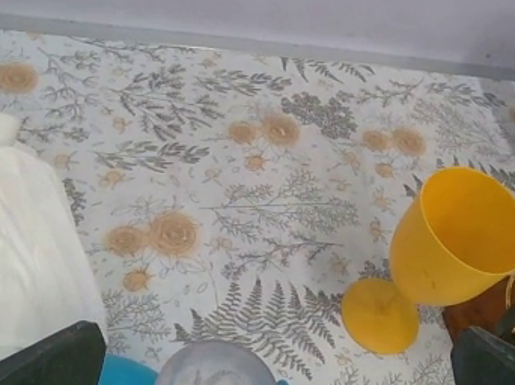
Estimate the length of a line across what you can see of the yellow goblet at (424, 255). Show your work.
Physical size ≈ 6.9 cm
Edges: (399, 221), (458, 301)
Size in the image = √((458 - 399)² + (301 - 221)²) = 99 px
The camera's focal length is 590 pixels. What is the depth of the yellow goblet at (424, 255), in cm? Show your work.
Depth = focal length × physical size / size in the image = 590 × 6.9 / 99 = 41.1 cm
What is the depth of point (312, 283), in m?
0.526
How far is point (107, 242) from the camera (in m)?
0.493
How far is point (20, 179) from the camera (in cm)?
44.9
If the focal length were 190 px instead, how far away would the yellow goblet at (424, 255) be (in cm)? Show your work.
Depth = focal length × physical size / size in the image = 190 × 6.9 / 99 = 13.2 cm
